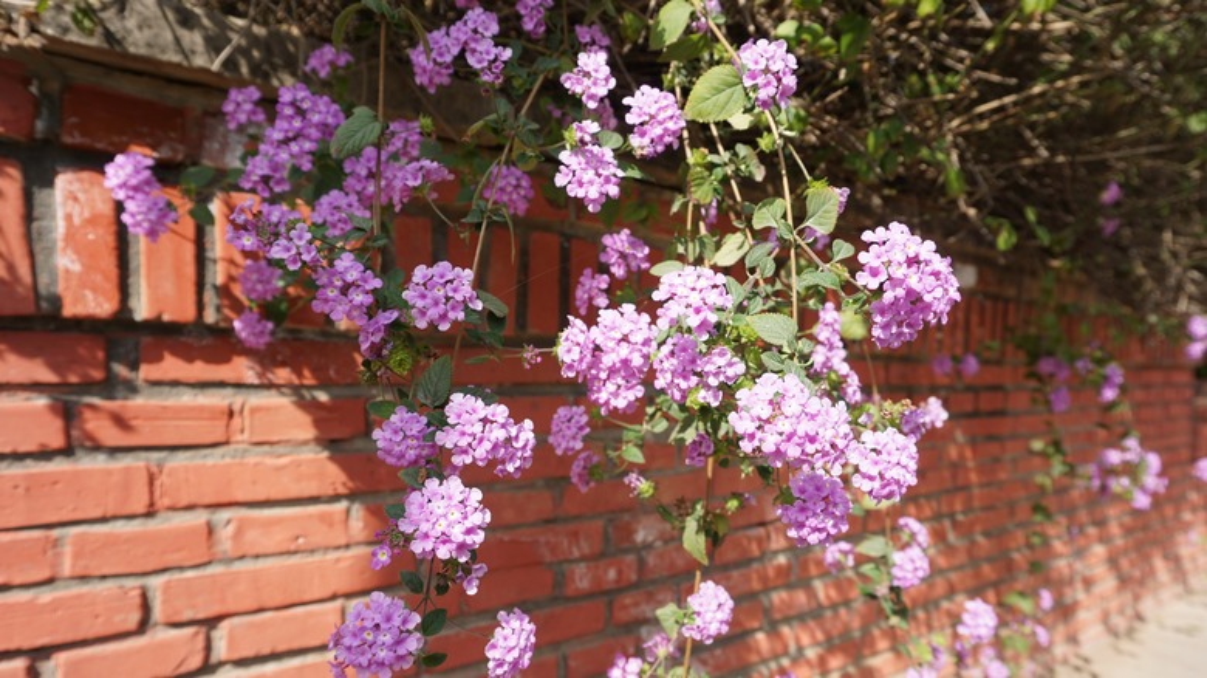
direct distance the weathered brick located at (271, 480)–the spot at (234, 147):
306 millimetres
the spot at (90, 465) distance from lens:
847 millimetres
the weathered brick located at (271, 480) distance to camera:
931 millimetres
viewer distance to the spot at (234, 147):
911 millimetres
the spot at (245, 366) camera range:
917 millimetres
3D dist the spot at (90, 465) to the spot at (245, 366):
151 millimetres
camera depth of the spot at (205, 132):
902 millimetres
